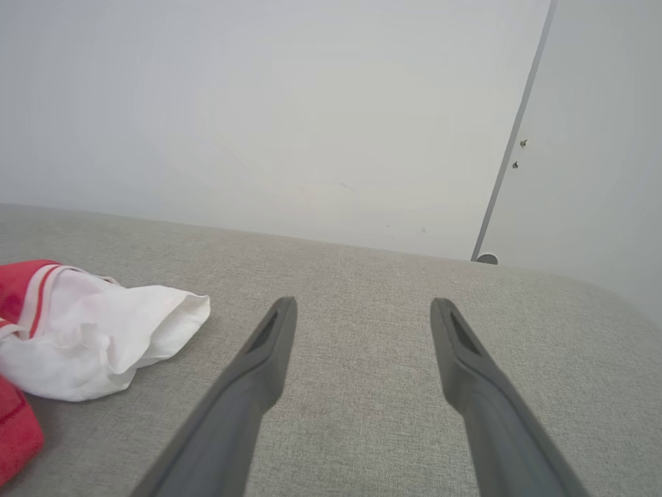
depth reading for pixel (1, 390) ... 0.170 m
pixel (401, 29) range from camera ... 0.454 m
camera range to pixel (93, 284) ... 0.249 m
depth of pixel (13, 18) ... 0.508 m
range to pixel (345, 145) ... 0.547 m
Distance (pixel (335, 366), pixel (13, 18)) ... 0.686 m
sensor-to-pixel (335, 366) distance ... 0.247 m
